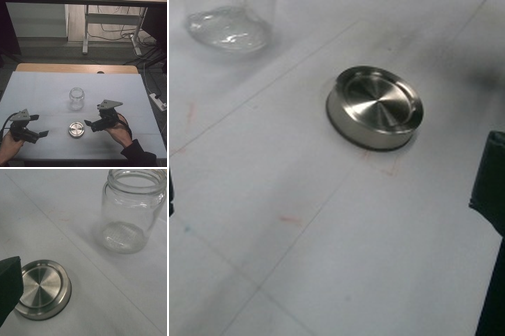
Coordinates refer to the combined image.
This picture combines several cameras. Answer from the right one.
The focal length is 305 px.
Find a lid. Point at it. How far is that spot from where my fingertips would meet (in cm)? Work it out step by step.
Where the fingertips would meet: pixel (316, 155), depth ≈ 10.8 cm
Lid: pixel (376, 107), depth ≈ 22.6 cm
Forward = object depth - fingertip depth = 22.6 - 10.8 = 11.8 cm
Right of the fingertips ≈ 5.0 cm
Down from the fingertips ≈ -4.1 cm
Total distance = sqrt(forward^2 + right^2 + down^2) = sqrt(11.8^2 + 5.0^2 + (-4.1)^2) = 13.5 cm
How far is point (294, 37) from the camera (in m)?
0.284
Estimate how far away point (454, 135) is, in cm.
25.6
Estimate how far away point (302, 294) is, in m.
0.160
